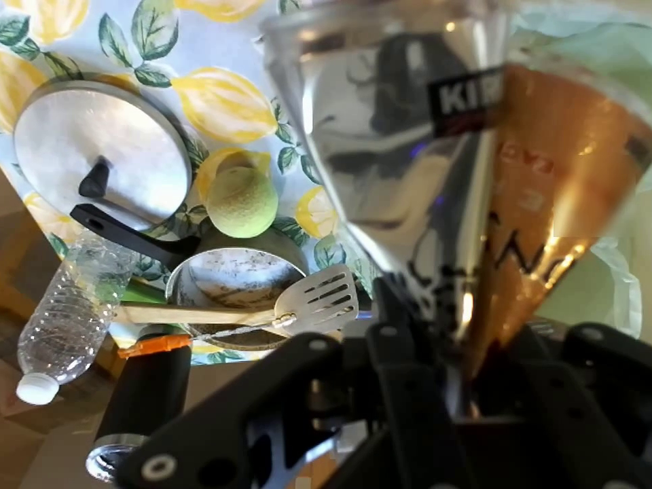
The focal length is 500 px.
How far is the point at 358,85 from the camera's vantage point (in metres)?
0.122

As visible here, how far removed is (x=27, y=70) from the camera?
427mm

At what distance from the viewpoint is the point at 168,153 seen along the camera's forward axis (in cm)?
45.6

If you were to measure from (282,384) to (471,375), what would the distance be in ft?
0.156

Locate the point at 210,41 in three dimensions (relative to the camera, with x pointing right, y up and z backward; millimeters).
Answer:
(-94, 167, -411)

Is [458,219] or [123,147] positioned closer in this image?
[458,219]

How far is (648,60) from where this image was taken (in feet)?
0.795

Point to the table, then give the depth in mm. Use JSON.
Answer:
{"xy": [223, 102], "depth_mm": 444}

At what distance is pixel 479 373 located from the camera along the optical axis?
118 millimetres

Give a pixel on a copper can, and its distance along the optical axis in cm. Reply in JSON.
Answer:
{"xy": [558, 183], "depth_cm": 11.6}

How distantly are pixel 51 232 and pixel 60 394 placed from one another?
0.897m

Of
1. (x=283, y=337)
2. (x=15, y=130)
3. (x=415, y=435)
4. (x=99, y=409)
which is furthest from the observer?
(x=99, y=409)

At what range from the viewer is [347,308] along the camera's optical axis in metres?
0.527

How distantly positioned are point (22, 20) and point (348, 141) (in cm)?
40.0

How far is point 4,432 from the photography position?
1.146 metres

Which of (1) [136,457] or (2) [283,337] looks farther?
(2) [283,337]

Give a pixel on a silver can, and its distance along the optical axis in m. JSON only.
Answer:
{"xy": [392, 136], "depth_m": 0.122}

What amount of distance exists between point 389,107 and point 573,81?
0.042 meters

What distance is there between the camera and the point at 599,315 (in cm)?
30.8

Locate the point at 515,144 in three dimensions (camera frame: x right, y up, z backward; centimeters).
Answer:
(4.5, 2.4, -11.8)
